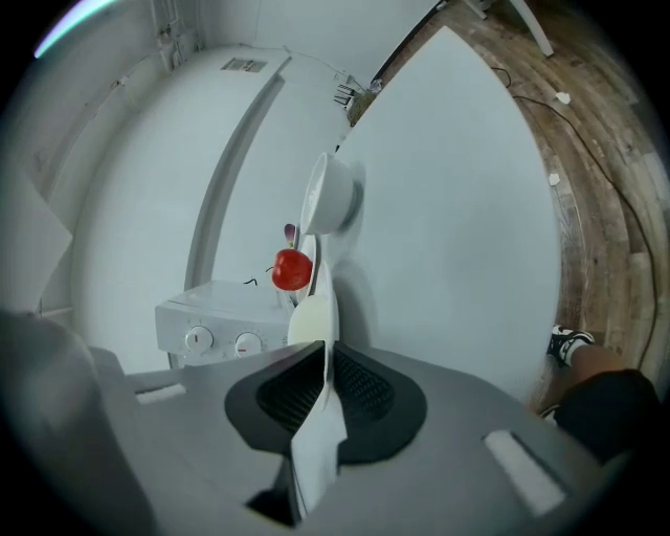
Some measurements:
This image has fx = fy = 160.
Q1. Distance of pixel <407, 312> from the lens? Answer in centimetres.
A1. about 9.1cm

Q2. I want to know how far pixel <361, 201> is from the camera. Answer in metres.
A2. about 0.164m

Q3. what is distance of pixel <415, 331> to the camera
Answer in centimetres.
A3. about 8.3cm

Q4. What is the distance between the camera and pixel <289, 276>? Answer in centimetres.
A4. about 26.8cm

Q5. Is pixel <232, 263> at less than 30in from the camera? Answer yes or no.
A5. no

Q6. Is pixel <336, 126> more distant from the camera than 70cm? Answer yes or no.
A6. yes

